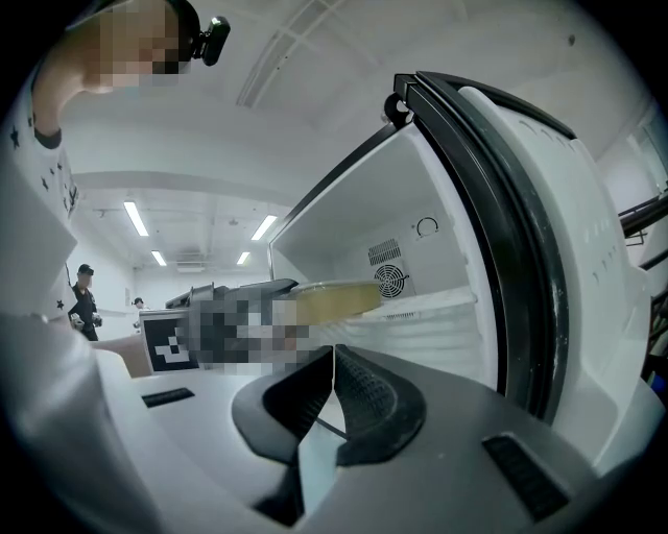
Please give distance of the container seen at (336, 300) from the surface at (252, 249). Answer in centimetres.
Approx. 485.8 cm
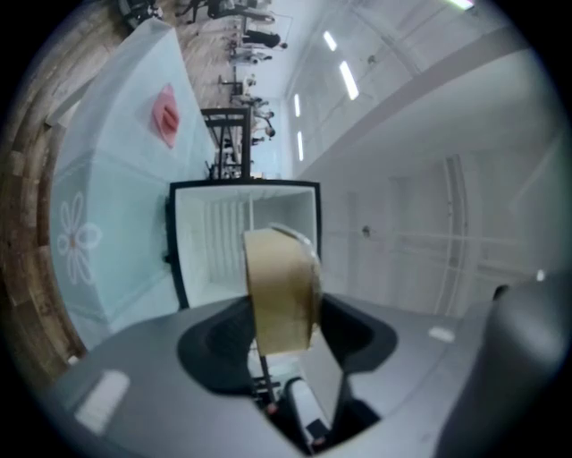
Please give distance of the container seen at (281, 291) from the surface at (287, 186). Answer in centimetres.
Approx. 35.1 cm
